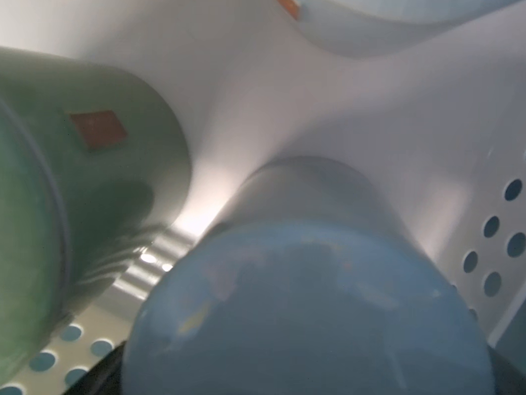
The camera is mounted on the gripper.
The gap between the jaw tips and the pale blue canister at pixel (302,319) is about 42 mm.
